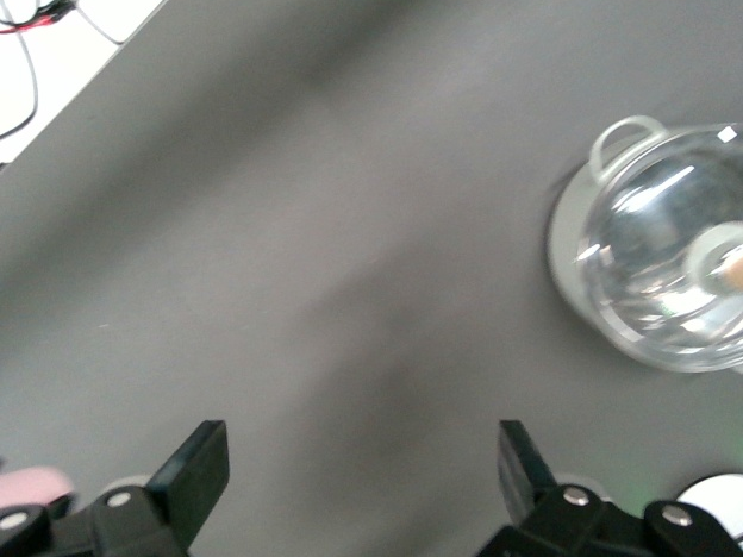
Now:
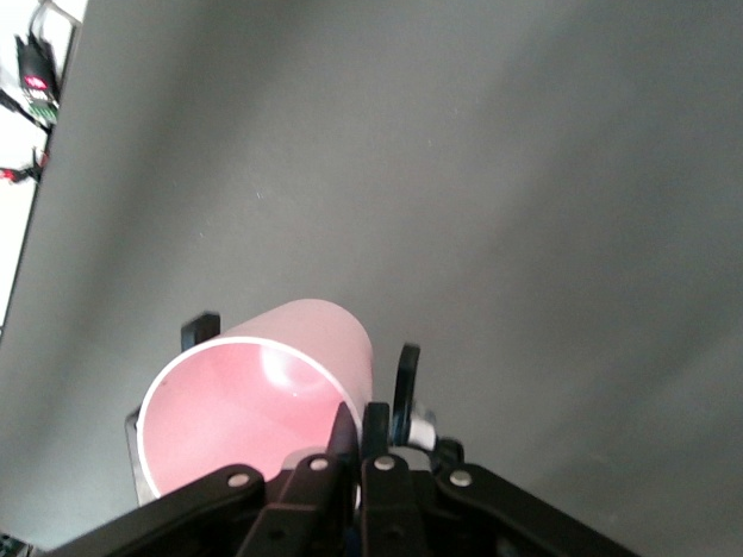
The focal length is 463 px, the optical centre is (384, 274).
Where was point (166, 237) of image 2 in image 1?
[12, 334]
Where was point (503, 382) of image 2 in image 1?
[265, 533]
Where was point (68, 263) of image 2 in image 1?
out of view
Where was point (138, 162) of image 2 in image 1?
[12, 271]
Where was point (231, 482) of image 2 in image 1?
on the gripper
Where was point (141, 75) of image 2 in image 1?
[39, 214]
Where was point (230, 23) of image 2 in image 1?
[120, 204]
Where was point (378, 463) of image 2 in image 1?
on the gripper
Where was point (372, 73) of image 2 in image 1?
[211, 268]
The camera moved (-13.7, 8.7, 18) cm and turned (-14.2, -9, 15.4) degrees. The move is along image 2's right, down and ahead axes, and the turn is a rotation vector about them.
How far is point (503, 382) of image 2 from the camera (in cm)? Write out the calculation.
In image 1: (265, 533)
Lens distortion: small
Corrected for the turn = (265, 533) rotated by (14.2, 9, -15.4) degrees = (397, 406)
Disparity in x = 397 - 503 = -106 px
Pixels from centre = 397 - 384 = 13 px
Depth = (focal length * move right - pixels from centre * move ahead) / disparity = (463 * (-13.7) - 13 * 18) / (-106) = (-6343.1 - 234) / (-106) = -6577.1 / (-106) = 62.0 cm
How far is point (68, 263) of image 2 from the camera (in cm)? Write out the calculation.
In image 1: out of view, so can't triangulate
Depth ≈ 63.5 cm
